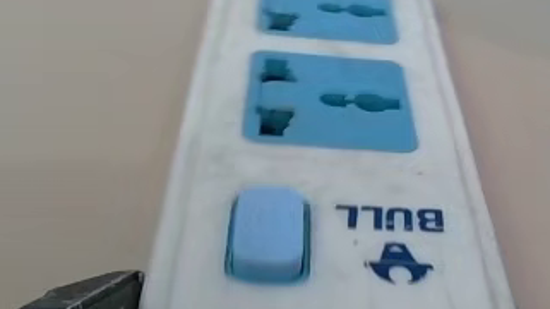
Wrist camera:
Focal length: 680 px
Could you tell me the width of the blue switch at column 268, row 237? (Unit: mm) 12 millimetres
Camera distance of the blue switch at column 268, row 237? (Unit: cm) 10.1 centimetres
